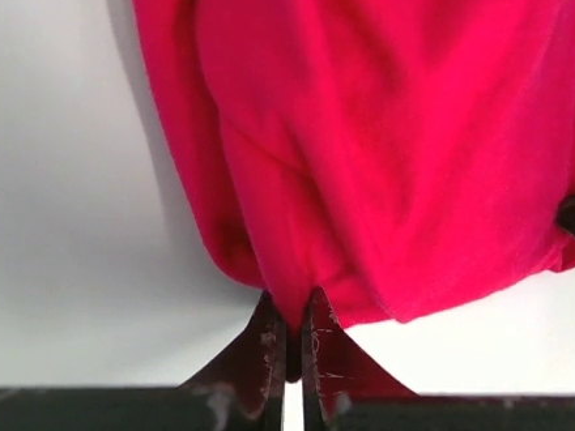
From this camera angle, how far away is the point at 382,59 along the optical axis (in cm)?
13.6

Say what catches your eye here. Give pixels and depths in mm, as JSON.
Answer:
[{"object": "red cloth", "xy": [401, 116], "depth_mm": 142}]

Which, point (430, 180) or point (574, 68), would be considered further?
point (574, 68)

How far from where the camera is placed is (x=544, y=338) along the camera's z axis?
0.780 feet

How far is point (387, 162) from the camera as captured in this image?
5.69 inches

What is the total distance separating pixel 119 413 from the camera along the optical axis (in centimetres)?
3.3

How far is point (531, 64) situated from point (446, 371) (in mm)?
121

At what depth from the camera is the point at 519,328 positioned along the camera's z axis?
0.223 m

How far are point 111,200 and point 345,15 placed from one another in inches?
2.86

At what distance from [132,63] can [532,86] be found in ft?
0.410

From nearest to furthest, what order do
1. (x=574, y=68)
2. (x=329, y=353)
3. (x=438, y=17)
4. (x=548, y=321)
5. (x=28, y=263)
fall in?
(x=329, y=353), (x=28, y=263), (x=438, y=17), (x=574, y=68), (x=548, y=321)

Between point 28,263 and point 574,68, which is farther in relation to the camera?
point 574,68

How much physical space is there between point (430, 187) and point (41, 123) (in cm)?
10.6

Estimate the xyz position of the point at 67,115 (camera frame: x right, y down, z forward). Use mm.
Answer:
(-47, -21, 112)

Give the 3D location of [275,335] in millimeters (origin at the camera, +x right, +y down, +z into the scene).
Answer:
(-3, 25, 106)

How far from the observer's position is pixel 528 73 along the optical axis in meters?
0.160

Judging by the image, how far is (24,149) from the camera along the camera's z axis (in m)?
0.109

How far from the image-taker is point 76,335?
12.6 cm
